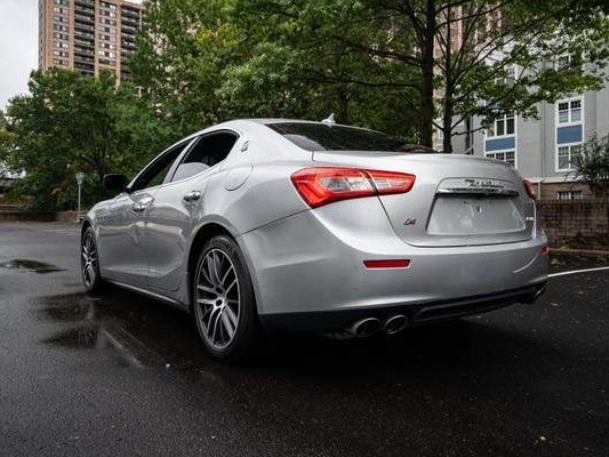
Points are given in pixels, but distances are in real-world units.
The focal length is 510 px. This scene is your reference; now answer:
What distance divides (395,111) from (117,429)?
50.2 ft

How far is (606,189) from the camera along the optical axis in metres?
28.1

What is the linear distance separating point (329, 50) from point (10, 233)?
15543 mm

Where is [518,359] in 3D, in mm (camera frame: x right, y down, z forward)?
(1389, 850, 3260)

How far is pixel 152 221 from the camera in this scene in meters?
4.06

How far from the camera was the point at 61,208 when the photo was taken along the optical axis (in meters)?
46.7

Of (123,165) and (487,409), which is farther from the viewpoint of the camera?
(123,165)

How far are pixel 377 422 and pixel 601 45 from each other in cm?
1460

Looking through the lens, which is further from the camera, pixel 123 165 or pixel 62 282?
pixel 123 165

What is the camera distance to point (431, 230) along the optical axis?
8.84 feet

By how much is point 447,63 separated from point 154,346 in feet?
42.0

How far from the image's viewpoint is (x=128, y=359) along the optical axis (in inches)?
128

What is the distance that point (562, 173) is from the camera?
32591mm

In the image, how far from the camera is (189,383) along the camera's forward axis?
281cm

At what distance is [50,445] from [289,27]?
1034cm

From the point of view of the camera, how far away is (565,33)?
13274mm

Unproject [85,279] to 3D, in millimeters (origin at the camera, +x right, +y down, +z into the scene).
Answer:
(-2537, 589, 5892)

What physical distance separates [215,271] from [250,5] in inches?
367

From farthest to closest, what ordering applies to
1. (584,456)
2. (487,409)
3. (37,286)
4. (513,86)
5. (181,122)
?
(181,122)
(513,86)
(37,286)
(487,409)
(584,456)

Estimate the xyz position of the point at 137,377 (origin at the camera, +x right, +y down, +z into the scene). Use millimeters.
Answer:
(-953, 853, 2907)

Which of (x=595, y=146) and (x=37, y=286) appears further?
(x=595, y=146)

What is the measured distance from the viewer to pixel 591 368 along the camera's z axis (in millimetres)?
3070

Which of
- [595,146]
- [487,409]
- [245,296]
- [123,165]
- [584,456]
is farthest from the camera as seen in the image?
[123,165]
